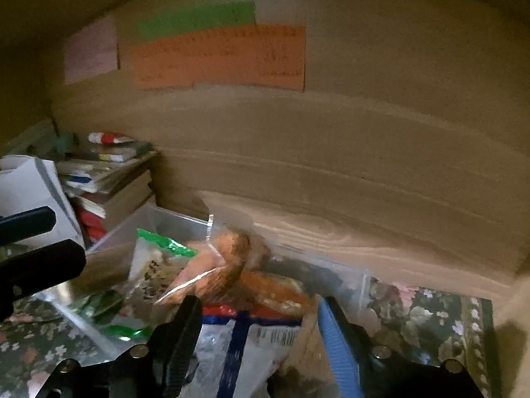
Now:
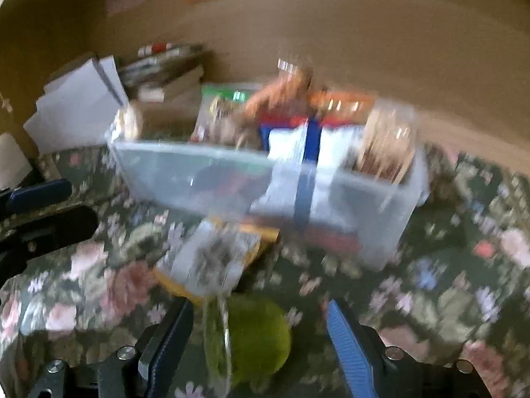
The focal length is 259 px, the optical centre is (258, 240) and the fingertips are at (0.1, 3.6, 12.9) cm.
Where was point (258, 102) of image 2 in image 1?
[185, 288]
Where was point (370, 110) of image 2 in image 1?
[306, 311]
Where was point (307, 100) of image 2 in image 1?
[239, 283]
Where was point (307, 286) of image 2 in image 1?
out of view
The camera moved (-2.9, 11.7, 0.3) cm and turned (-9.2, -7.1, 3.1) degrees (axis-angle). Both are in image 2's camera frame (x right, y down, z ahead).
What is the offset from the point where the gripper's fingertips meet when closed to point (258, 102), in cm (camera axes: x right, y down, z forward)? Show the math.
Same point in image 1: (185, 288)
Lens distortion: too large to triangulate
Estimated depth ≈ 18.2 cm
Right of the camera ≈ 0.0 cm
Down from the camera ≈ -10.8 cm
From the fingertips = (right, down, depth) − fingertips = (0.0, -10.8, 18.2) − (0.1, 3.6, 12.9) = (-0.1, -14.4, 5.3) cm
Between the fingers? no
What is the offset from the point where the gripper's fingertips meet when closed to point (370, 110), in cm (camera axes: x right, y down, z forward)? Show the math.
Same point in image 1: (306, 311)
Lens distortion: too large to triangulate
Estimated depth ≈ 17.1 cm
Right of the camera ≈ 8.8 cm
Down from the camera ≈ -10.2 cm
From the fingertips = (right, down, depth) − fingertips = (8.8, -10.2, 17.1) − (0.1, 3.6, 12.9) = (8.7, -13.8, 4.2) cm
Between the fingers? no
